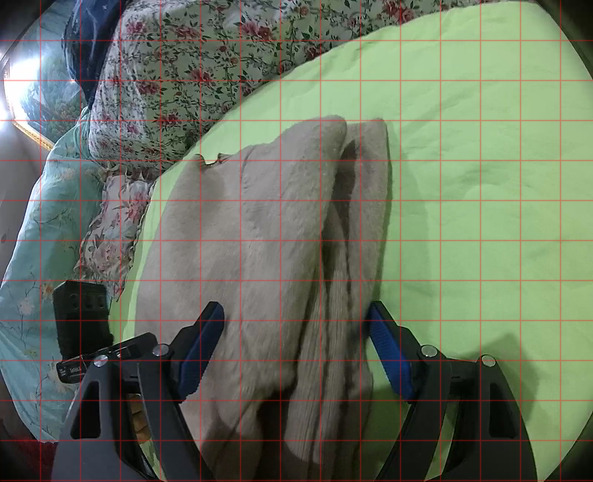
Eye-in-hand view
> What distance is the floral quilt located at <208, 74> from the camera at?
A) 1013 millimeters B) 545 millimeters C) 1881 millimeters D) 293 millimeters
D
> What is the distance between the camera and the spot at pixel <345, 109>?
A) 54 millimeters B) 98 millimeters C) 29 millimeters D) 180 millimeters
D
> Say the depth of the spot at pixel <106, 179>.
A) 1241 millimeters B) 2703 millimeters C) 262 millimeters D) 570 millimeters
D
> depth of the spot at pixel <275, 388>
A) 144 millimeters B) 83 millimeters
B
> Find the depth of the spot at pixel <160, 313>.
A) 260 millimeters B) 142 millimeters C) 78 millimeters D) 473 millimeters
B
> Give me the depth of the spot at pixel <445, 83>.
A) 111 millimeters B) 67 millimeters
A
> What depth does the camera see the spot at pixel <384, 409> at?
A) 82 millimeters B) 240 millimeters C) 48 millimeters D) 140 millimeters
A
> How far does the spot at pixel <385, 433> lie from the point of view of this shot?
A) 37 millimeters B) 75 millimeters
B
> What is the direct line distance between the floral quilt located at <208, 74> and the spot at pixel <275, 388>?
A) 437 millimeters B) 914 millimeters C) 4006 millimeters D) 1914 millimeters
A
